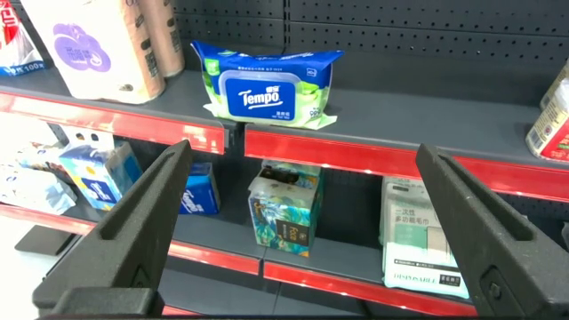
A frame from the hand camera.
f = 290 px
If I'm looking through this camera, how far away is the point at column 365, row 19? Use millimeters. 572 millimeters
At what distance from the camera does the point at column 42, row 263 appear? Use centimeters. 204.7 centimeters
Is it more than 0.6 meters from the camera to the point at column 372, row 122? No
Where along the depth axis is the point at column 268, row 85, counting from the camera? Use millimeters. 380 millimeters
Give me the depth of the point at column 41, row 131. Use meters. 0.863 meters
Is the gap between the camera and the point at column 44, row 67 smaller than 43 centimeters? No
